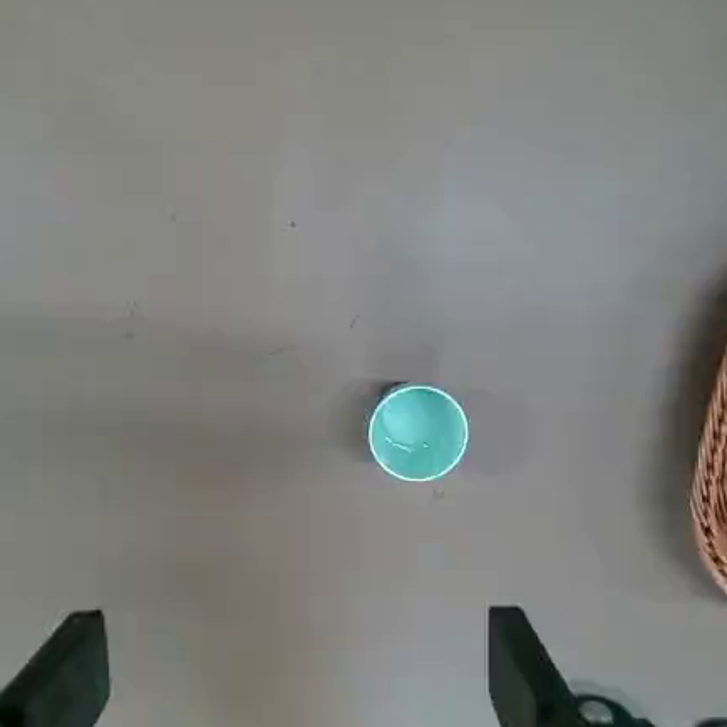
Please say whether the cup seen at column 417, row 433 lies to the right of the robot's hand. yep
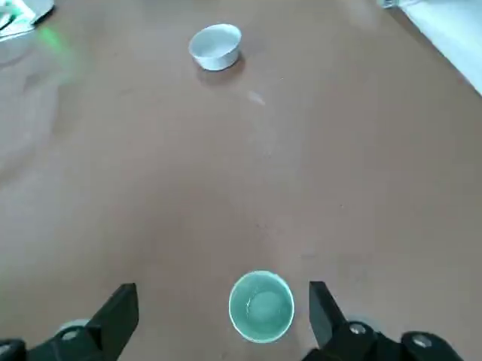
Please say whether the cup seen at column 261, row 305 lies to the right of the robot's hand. yep
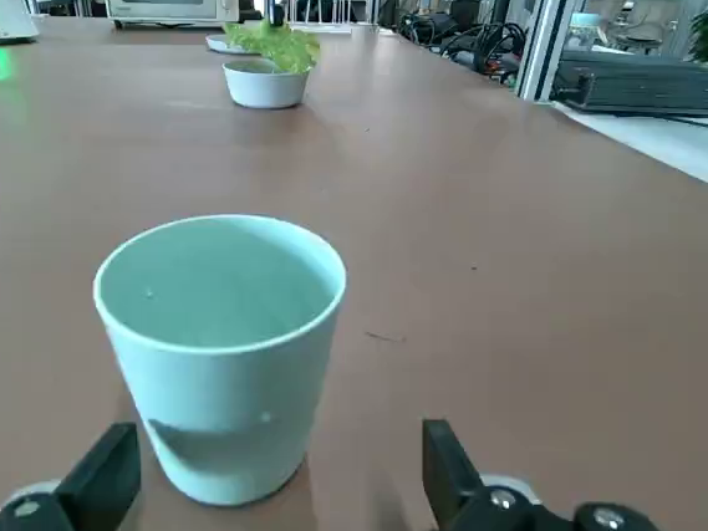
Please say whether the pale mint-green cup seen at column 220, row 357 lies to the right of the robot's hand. nope
